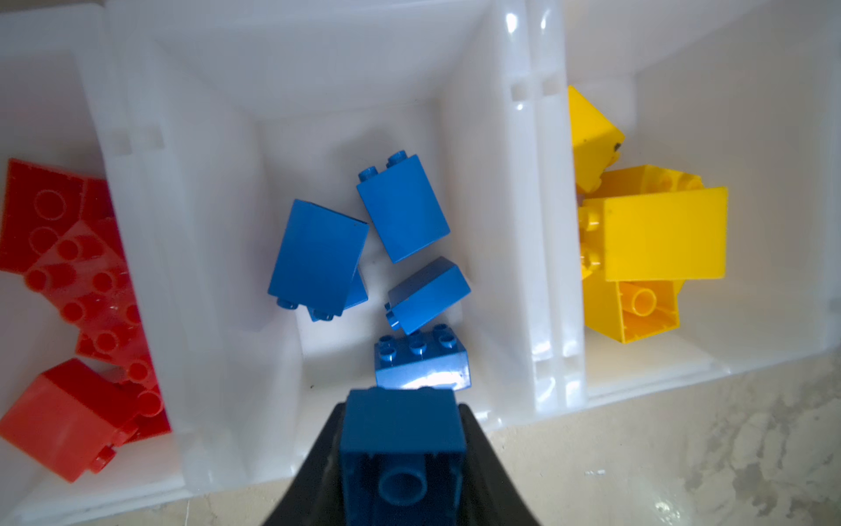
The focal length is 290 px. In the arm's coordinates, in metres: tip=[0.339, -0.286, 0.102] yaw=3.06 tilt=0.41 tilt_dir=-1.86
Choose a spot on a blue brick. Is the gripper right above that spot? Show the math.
Blue brick: pixel (395, 192)
Where the gripper would land: (401, 424)
Error right in the image ~ 0.002 m
Error up in the image ~ 0.075 m
Image right, in the arm's axes = (cos(yaw), sin(yaw)) = (cos(3.06), sin(3.06)) = (-0.997, 0.082)
Image up, in the arm's axes = (-sin(yaw), cos(yaw)) = (-0.082, -0.997)
Move = error right * image right + error up * image up = 0.002 * (-0.997, 0.082) + 0.075 * (-0.082, -0.997) = (-0.008, -0.075) m
Goal = tip + move = (0.339, -0.286) + (-0.008, -0.075) = (0.331, -0.361) m
Length of the move = sqrt((-0.008)**2 + (-0.075)**2) = 0.075 m
Lined up (within 0.02 m)? 0.075 >= 0.02, so no
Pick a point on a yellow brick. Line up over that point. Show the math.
Yellow brick: pixel (652, 236)
Where the gripper would land: (401, 424)
Error right in the image ~ 0.100 m
Error up in the image ~ 0.056 m
Image right, in the arm's axes = (cos(yaw), sin(yaw)) = (cos(3.06), sin(3.06)) = (-0.997, 0.082)
Image up, in the arm's axes = (-sin(yaw), cos(yaw)) = (-0.082, -0.997)
Move = error right * image right + error up * image up = 0.100 * (-0.997, 0.082) + 0.056 * (-0.082, -0.997) = (-0.104, -0.048) m
Goal = tip + move = (0.339, -0.286) + (-0.104, -0.048) = (0.235, -0.334) m
Length of the move = sqrt((-0.104)**2 + (-0.048)**2) = 0.115 m
Lined up before the move (within 0.02 m)? 0.115 >= 0.02, so no
